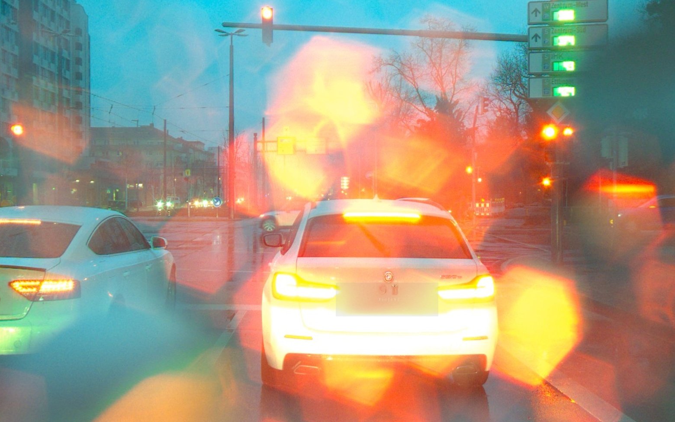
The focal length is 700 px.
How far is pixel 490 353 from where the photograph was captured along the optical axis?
4.86 m

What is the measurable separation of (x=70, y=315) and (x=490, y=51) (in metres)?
13.3

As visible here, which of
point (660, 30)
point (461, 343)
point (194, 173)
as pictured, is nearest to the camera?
point (461, 343)

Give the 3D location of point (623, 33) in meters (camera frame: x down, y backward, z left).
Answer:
(-3.85, -15.78, -6.49)

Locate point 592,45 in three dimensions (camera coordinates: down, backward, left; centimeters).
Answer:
(-366, -1610, -589)

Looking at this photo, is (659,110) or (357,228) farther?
(659,110)

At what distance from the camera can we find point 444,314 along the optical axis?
4874 mm

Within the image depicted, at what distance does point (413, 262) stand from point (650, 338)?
4353 millimetres

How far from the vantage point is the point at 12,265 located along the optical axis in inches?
200

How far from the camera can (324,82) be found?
68605mm

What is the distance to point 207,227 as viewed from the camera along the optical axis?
146 ft

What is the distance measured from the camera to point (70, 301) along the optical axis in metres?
5.14

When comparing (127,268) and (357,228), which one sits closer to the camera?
(357,228)

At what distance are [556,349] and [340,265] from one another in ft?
5.14

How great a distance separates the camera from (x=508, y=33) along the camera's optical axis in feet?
53.6

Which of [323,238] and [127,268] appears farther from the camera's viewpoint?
[127,268]

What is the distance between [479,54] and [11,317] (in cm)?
1356

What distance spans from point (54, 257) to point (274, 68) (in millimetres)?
64496

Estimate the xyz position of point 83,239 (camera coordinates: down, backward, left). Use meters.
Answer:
(0.22, -5.73, 2.08)

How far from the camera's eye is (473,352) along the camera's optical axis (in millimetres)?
4847

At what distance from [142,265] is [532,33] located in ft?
40.3

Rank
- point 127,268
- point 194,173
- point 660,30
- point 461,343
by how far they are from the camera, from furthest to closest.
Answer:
point 194,173
point 660,30
point 127,268
point 461,343

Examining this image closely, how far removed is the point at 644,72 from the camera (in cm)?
1578
